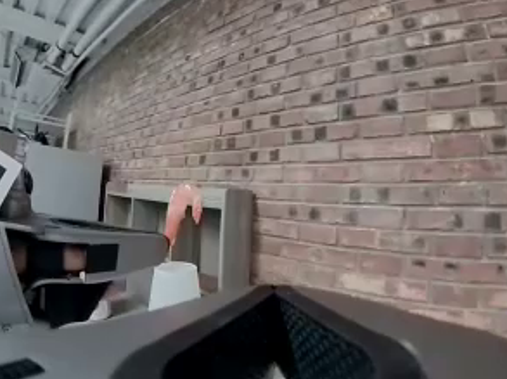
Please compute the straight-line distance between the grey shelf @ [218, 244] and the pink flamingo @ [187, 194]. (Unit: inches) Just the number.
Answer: 29.6
